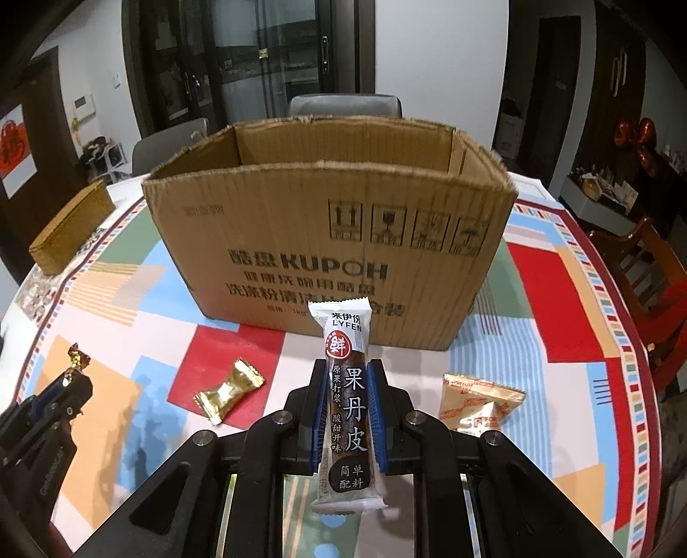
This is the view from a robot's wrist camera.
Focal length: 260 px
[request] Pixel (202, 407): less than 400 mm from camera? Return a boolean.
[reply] True
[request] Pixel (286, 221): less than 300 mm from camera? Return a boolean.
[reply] True
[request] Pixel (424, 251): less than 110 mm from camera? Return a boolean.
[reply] False
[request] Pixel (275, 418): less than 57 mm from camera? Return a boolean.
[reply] False
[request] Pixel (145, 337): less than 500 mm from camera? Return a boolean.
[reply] True
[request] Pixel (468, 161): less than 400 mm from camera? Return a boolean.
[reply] True
